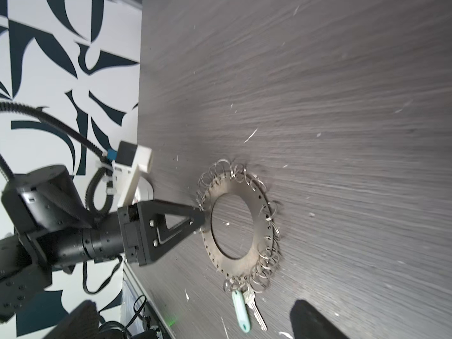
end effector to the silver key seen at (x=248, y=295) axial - 4.9in
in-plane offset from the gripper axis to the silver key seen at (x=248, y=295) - right by 2.8in, down by 5.9in
